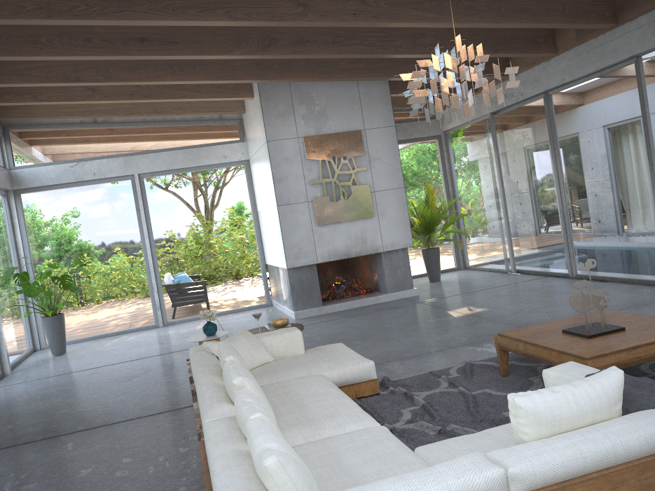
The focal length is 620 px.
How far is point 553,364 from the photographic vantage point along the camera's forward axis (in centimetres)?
411

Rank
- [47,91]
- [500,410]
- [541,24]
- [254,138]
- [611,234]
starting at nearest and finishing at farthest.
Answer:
[500,410], [541,24], [611,234], [47,91], [254,138]

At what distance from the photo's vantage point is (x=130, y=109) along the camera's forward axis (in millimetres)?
10193

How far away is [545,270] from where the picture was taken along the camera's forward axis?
9751mm

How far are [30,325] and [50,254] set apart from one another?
120 cm

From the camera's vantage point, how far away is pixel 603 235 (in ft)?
27.3

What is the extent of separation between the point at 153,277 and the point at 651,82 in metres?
10.4

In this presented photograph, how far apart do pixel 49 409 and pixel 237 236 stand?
5.48 m

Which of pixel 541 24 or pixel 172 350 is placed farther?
pixel 172 350

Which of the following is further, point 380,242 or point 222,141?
point 222,141

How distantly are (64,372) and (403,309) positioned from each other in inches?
179

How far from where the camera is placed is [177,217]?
431 inches

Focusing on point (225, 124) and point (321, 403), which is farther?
point (225, 124)

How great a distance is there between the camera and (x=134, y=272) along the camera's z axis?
1078 centimetres

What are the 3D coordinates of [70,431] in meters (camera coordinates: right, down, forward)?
(-2.16, 1.56, 5.26)

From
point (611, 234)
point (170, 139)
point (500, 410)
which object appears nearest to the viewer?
point (500, 410)

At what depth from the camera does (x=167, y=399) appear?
19.0 feet

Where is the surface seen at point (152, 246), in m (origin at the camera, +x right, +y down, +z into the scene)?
(-3.04, 0.01, 10.81)

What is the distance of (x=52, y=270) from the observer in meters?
10.5

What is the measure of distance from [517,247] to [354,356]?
6.26 m

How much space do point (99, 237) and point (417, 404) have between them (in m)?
7.76

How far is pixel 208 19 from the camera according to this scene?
604 centimetres

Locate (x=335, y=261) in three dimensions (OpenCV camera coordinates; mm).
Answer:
(144, 299, 11597)
